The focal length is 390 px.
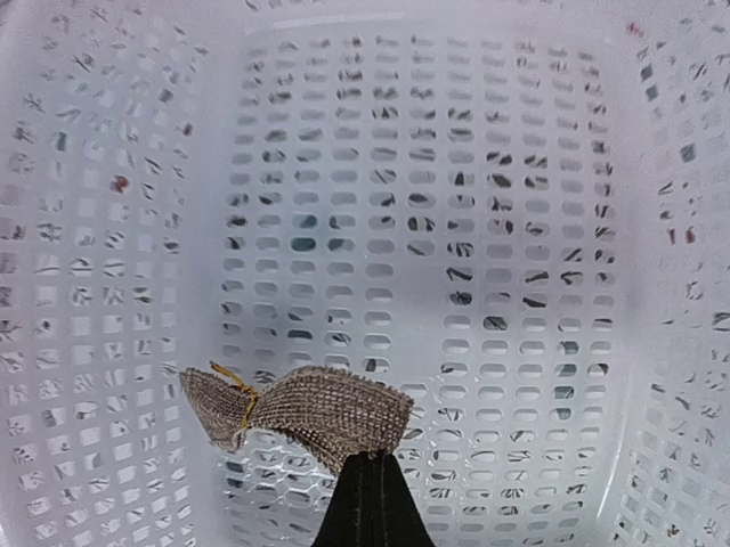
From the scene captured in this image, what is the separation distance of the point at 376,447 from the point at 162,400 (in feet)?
0.350

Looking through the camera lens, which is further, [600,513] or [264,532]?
[264,532]

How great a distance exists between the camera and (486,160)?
0.150m

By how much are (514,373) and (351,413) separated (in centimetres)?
8.4

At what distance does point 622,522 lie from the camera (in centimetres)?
12.3

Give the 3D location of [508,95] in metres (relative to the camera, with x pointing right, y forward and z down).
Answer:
(0.061, 0.149, -0.076)

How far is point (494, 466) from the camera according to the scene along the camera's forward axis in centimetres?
14.6

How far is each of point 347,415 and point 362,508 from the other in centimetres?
2.7

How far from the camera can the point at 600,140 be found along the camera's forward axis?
5.63 inches

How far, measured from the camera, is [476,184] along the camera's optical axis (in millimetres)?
150

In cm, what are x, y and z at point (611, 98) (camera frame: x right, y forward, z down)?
(11.2, 14.2, -7.9)

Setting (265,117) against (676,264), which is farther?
(265,117)

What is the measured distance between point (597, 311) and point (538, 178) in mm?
61

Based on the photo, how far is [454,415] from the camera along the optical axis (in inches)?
5.93

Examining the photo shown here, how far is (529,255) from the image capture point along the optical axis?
0.147m

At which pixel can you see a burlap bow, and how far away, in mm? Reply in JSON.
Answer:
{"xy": [302, 408], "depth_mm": 99}

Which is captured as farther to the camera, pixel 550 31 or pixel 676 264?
pixel 550 31

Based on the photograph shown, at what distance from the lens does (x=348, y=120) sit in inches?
6.19
